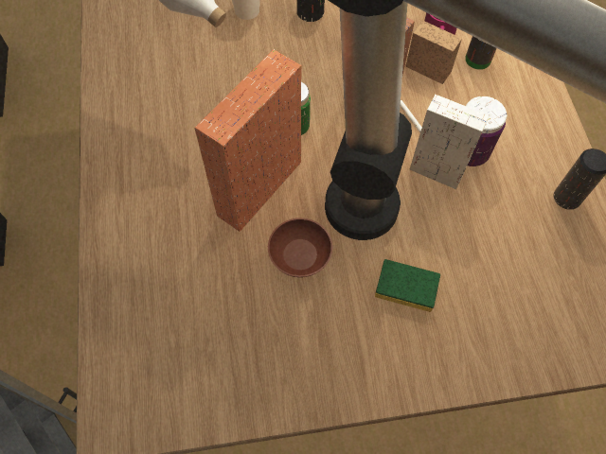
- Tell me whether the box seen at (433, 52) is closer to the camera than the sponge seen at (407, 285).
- no
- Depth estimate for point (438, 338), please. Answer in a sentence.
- The camera is 1062 mm from point (438, 338).
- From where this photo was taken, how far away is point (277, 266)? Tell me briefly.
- Somewhere near 1091 mm.
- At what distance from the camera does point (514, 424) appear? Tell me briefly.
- 1832 mm.
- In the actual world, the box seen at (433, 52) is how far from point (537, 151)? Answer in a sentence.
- They're about 288 mm apart.
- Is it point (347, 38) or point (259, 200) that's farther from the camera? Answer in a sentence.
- Point (259, 200) is more distant.
